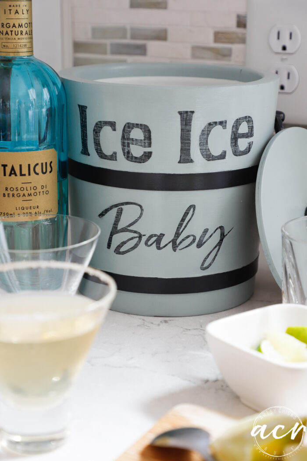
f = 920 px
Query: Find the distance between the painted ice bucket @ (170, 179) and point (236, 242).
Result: 9.2 cm.
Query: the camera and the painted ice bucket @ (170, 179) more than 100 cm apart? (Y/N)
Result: N.
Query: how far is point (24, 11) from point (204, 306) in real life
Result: 30.8 cm.
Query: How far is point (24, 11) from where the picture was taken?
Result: 80.7 cm.
